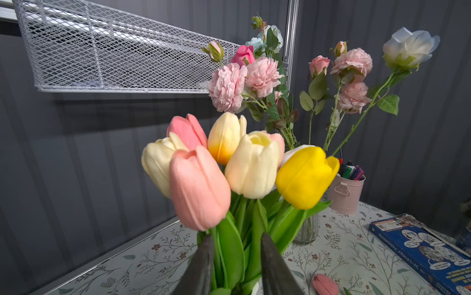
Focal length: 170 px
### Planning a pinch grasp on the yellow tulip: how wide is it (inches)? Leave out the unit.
1.3

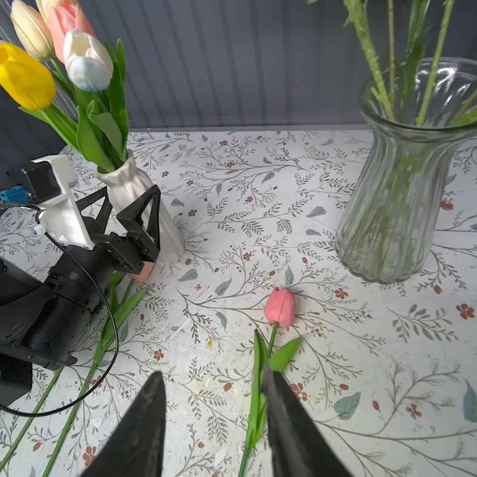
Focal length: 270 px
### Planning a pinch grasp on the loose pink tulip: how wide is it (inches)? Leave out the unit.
1.4

